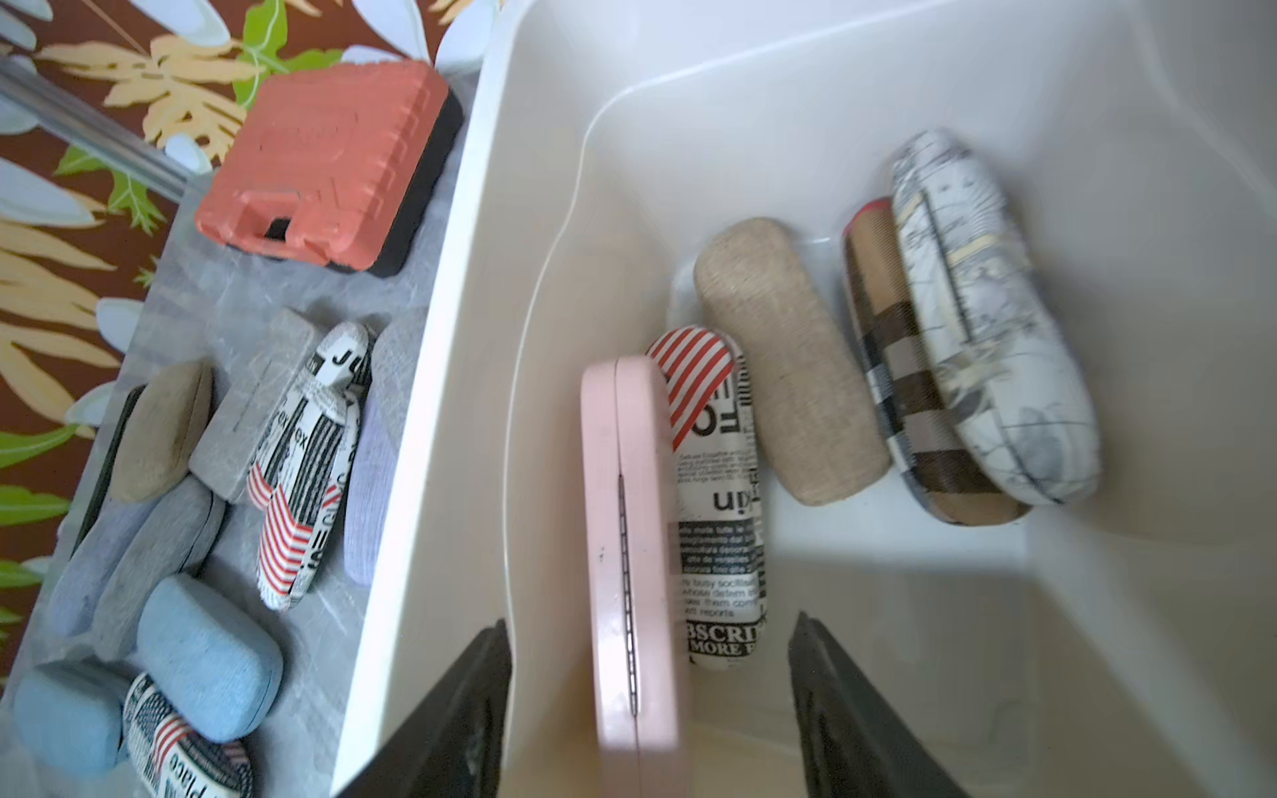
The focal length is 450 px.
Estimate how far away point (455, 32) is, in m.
0.475
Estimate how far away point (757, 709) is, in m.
0.230
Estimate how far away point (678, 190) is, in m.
0.257
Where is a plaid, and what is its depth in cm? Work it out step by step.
Pixel: (946, 480)
Endpoints: (846, 231), (979, 524)
Apparent span = √((979 - 846)² + (524 - 231)²) = 322 px
True span ≈ 14.6 cm
Depth = focal length × true span / apparent span = 450 × 14.6 / 322 = 20.4 cm
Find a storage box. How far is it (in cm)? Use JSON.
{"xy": [1066, 646], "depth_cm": 17.9}
